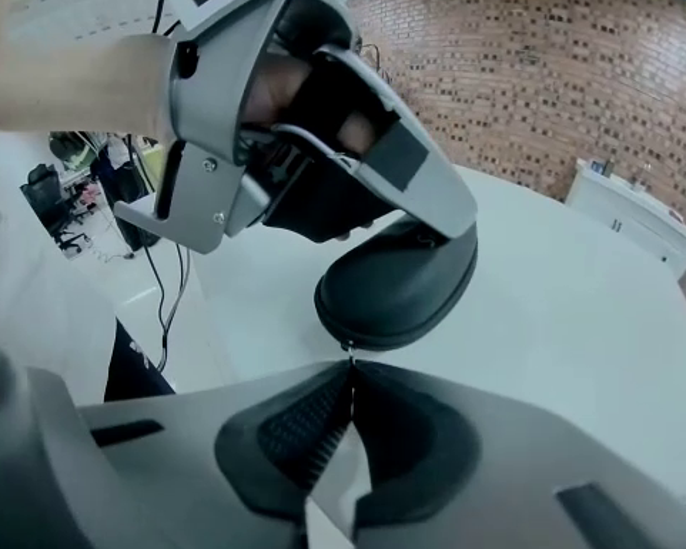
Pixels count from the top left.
closer to viewer the point at (501,107) vs the point at (521,291) = the point at (521,291)
larger camera distance the point at (524,149) or the point at (526,278) = the point at (524,149)
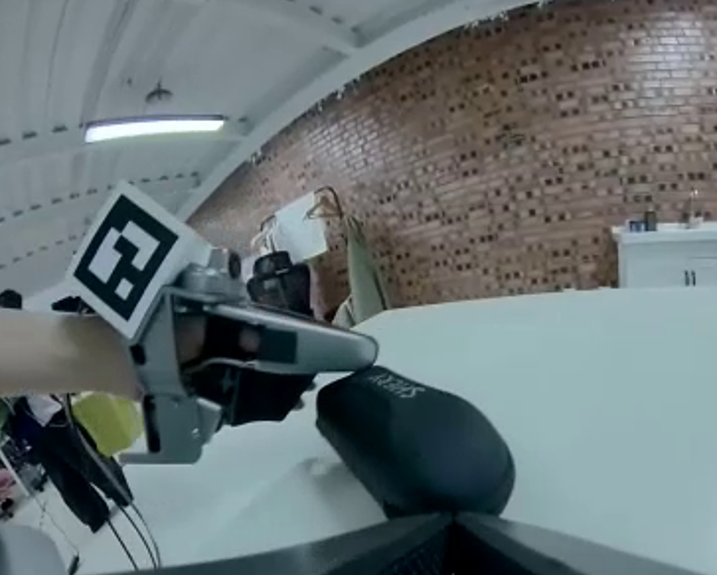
closer to viewer the point at (637,473) vs the point at (251,406) = the point at (637,473)
larger camera distance the point at (293,208) or the point at (273,431) = the point at (293,208)
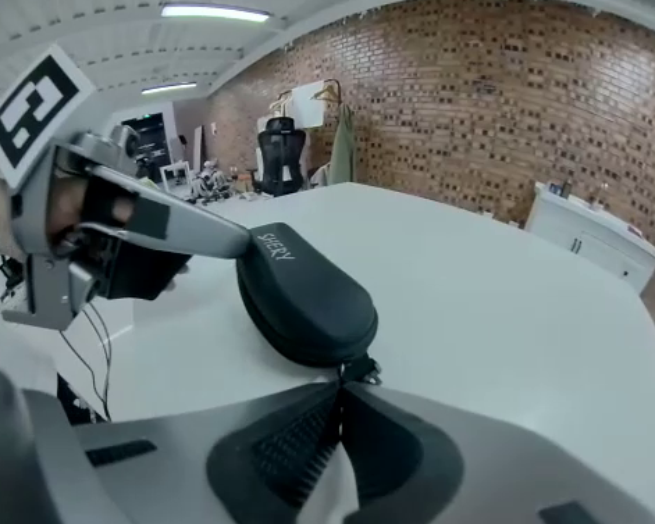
closer to viewer the point at (476,131) vs the point at (180,331) = the point at (180,331)
larger camera distance the point at (430,224) or the point at (456,353) = the point at (430,224)
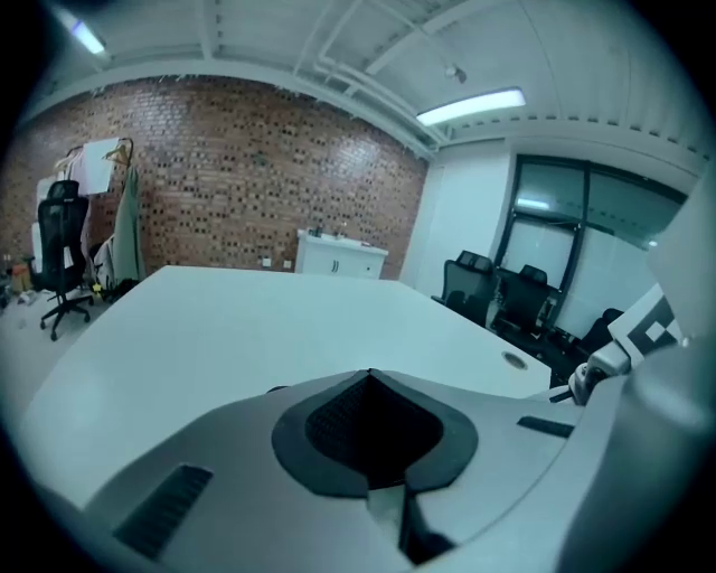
closer to viewer the point at (444,232) vs the point at (342,251) = the point at (342,251)
larger camera distance the point at (303,307) or the point at (450,191) = the point at (450,191)
